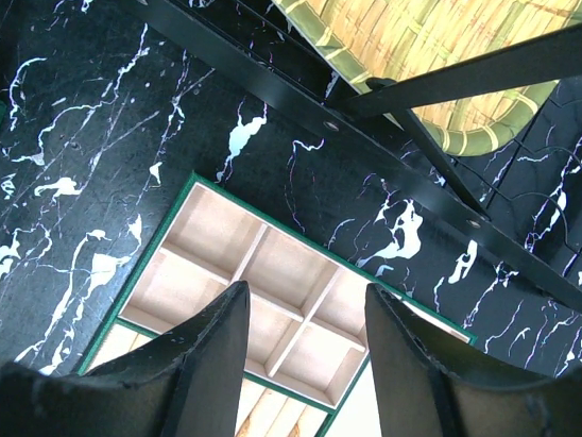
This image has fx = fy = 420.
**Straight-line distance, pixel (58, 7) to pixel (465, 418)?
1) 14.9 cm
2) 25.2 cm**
2

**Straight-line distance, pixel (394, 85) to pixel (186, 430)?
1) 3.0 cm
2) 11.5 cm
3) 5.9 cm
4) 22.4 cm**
2

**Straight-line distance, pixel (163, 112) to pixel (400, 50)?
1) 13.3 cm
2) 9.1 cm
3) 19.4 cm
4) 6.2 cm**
1

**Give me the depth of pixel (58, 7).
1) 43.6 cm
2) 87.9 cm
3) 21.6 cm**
3

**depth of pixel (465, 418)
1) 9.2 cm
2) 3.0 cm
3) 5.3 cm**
3

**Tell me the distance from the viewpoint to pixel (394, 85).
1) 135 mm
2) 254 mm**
1

